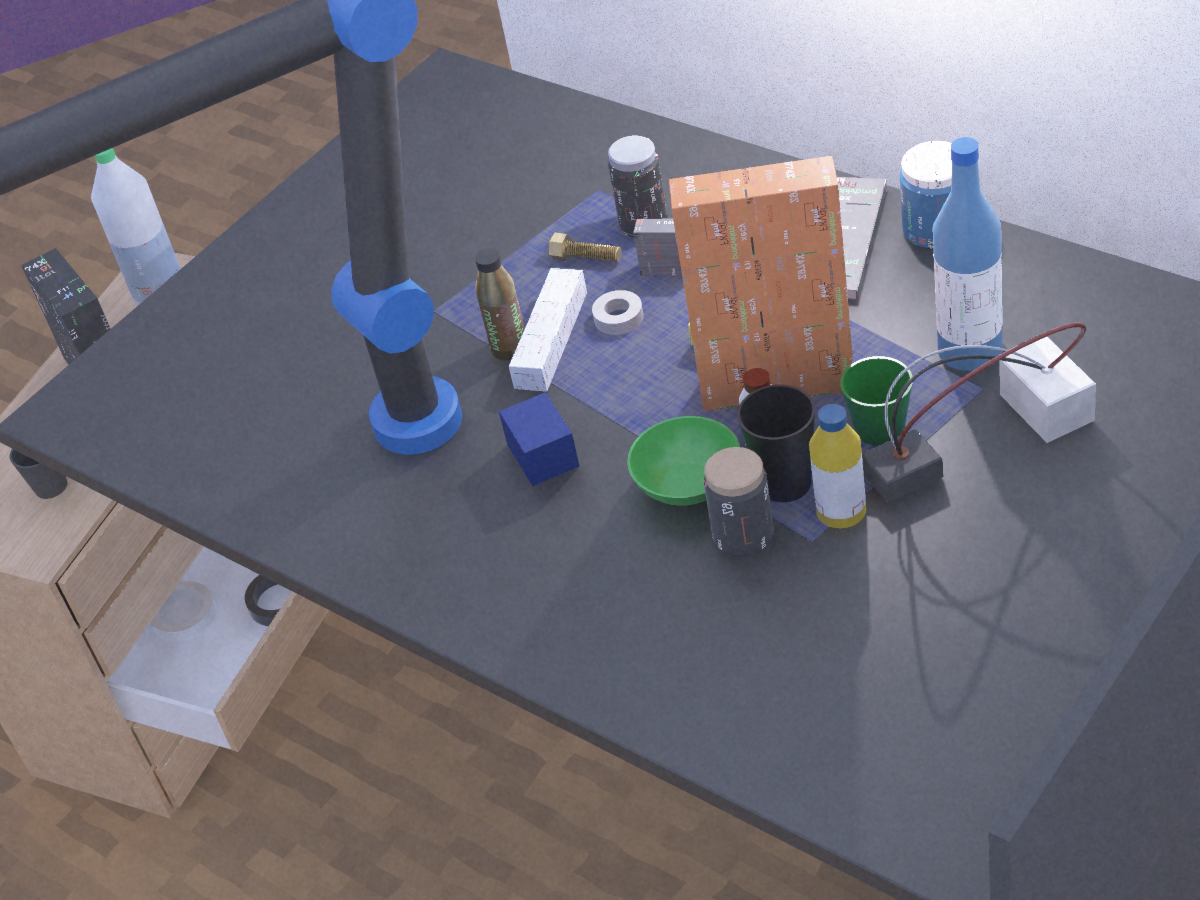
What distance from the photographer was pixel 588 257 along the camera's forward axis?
8.556 ft

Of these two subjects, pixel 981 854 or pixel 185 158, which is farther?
pixel 185 158

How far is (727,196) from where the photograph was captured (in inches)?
85.59

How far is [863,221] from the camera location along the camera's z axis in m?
2.56

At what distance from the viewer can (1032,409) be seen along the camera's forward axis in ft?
7.44

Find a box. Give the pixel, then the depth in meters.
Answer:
(657, 247), 2.542 meters

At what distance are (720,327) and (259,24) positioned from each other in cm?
61.4

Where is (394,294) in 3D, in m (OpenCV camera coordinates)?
(-0.230, -0.174, 2.255)

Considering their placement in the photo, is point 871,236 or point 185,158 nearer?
point 871,236

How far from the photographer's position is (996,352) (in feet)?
7.77

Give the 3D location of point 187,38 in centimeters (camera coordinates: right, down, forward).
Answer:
(-100.6, -100.3, 491.5)

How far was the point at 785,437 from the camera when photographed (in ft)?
7.15

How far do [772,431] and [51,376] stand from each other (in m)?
1.39

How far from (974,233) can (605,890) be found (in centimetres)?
127.8

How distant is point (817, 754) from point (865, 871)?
14.2 centimetres

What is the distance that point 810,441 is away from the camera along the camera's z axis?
217.8 centimetres

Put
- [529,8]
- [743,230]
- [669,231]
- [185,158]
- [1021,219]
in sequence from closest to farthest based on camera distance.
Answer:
[743,230] < [669,231] < [1021,219] < [529,8] < [185,158]

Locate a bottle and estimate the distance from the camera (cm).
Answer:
(837,469), 216.2 cm

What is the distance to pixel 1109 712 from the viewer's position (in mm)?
1832
